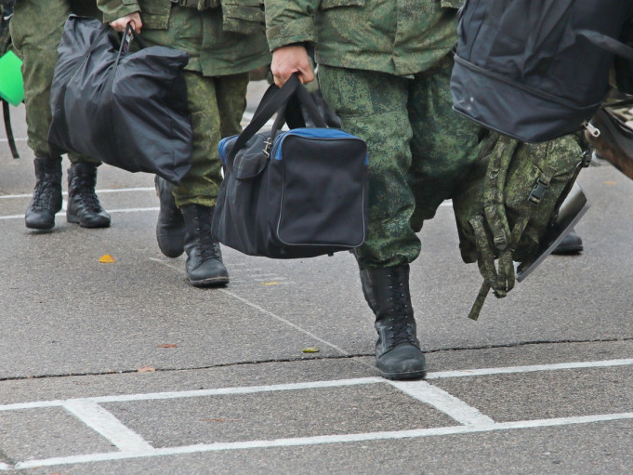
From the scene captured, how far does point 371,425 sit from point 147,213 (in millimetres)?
7559

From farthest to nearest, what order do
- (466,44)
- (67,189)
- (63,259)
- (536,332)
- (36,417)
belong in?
(67,189) > (63,259) > (536,332) > (36,417) > (466,44)

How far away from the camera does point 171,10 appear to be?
1214cm

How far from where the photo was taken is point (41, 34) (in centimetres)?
1368

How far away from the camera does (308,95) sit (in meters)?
9.36

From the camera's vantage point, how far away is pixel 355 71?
373 inches

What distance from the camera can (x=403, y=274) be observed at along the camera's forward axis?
32.3 feet

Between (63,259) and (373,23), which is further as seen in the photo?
(63,259)

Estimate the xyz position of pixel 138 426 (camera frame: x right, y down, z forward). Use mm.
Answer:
(-558, 590, 8484)

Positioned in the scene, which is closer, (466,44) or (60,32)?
(466,44)

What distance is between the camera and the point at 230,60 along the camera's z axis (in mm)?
12330

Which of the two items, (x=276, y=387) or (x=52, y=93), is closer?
(x=276, y=387)

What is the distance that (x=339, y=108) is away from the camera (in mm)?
9541

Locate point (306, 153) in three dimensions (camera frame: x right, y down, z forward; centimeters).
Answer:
(-3, -27, 890)

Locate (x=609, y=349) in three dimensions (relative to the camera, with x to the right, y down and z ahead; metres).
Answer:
(1.13, 0.43, 10.42)

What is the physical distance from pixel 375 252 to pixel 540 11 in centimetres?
301

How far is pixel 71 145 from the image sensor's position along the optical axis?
12.3 m

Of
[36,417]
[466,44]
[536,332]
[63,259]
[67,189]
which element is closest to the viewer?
[466,44]

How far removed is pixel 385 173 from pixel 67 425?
163cm

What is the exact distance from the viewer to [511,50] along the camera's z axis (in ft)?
22.6

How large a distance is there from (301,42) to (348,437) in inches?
65.3

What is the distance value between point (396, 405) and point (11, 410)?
4.16ft

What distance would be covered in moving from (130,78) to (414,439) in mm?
3760
